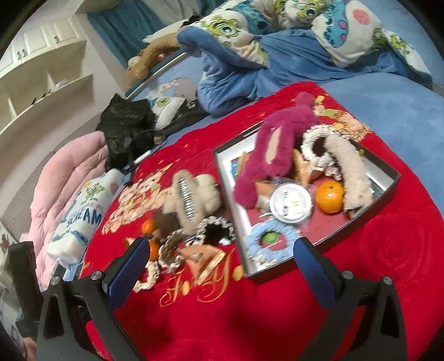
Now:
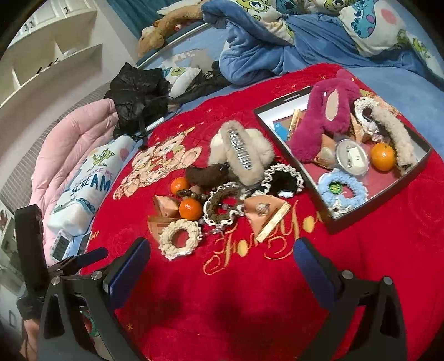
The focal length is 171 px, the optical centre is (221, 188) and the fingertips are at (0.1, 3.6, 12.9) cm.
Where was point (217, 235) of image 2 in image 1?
[170, 274]
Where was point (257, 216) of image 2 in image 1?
[194, 263]
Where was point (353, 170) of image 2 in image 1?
[289, 217]
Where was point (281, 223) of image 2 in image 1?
[215, 270]
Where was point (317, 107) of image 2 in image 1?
[262, 147]
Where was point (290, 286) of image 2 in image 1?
[214, 325]
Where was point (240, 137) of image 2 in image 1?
[188, 186]
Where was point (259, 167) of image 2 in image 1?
[200, 218]
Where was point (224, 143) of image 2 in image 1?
[175, 194]
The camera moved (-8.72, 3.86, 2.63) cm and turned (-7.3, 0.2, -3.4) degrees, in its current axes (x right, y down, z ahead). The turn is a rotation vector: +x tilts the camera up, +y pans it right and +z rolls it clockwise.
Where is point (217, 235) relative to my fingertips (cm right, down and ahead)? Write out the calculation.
Same point in image 1: (170, 274)
Lens distortion: too large to triangulate
Estimated depth ≈ 24.0 cm
Right of the camera = (x - centre x) * depth / focal length = (217 - 221) * 24.0 / 171 = -0.6 cm
Down from the camera = (y - centre y) * depth / focal length = (235 - 188) * 24.0 / 171 = 6.6 cm
Offset = (right, down, depth) - fingertips = (-0.6, 6.6, 24.0) - (0.1, 3.6, 12.9) = (-0.7, 3.0, 11.1) cm
Is that point where the fingertips would close? no
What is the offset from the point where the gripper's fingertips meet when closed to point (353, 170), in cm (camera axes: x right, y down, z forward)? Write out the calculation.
Same point in image 1: (289, 217)
Lens distortion: too large to triangulate
Estimated depth ≈ 16.6 cm
Right of the camera ≈ 16.6 cm
Down from the camera ≈ -2.3 cm
Offset = (right, down, depth) - fingertips = (16.6, -2.3, 16.6) - (0.1, 3.6, 12.9) = (16.5, -5.9, 3.7) cm
Is that point where the fingertips would close? no
